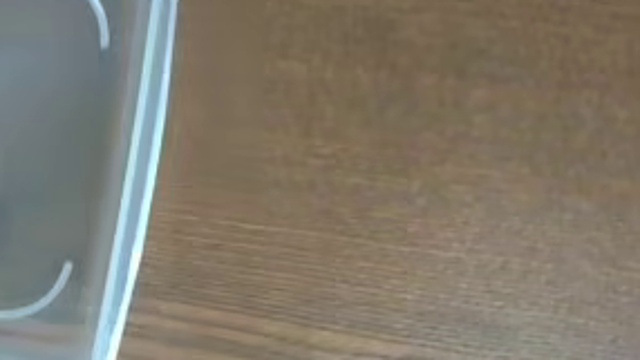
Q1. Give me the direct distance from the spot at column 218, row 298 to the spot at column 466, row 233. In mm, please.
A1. roughly 110 mm

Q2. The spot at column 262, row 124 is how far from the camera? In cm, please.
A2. roughly 31.6 cm

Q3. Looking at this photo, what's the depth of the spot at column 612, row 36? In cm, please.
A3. roughly 32.4 cm

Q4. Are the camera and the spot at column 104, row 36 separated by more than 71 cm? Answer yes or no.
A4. no

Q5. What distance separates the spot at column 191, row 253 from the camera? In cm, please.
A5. roughly 31.2 cm

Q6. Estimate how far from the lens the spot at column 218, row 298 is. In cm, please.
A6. roughly 31.1 cm

